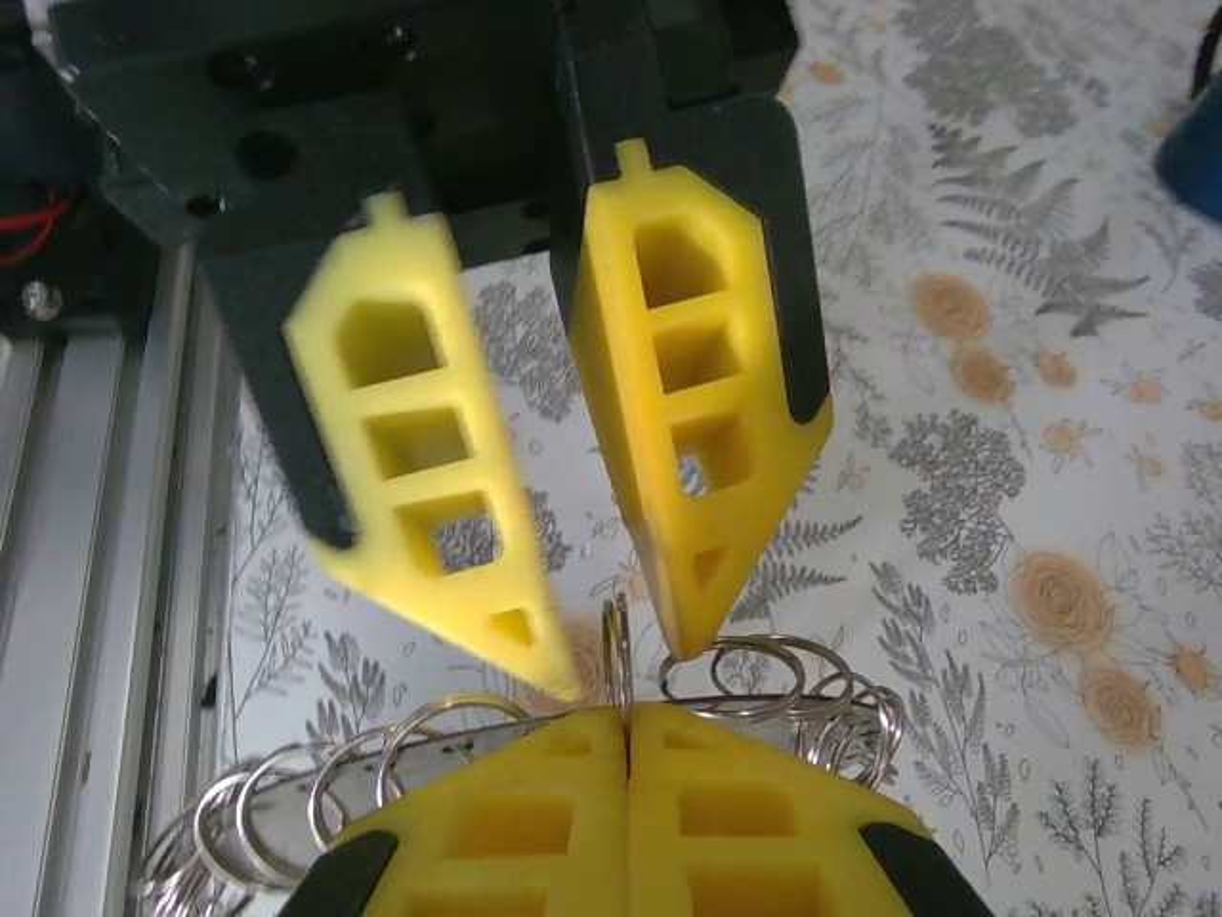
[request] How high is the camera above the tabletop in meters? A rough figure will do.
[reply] It's 0.26 meters up.
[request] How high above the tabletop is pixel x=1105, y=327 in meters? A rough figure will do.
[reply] Its height is 0.00 meters.
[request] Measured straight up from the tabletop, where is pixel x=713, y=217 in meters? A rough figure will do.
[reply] Its height is 0.20 meters.
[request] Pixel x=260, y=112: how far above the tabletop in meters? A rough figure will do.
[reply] It's 0.20 meters up.
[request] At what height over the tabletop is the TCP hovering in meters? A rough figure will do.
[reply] I'd estimate 0.17 meters.
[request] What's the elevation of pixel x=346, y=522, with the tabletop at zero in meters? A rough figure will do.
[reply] Its height is 0.18 meters.
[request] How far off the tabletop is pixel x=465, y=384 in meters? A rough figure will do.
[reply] Its height is 0.19 meters.
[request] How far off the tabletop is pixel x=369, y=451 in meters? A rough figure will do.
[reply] It's 0.19 meters up.
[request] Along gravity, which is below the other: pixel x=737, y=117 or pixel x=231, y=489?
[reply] It's pixel x=231, y=489.
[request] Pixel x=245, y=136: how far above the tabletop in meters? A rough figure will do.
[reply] It's 0.20 meters up.
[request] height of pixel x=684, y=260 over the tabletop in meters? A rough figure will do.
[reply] Its height is 0.19 meters.
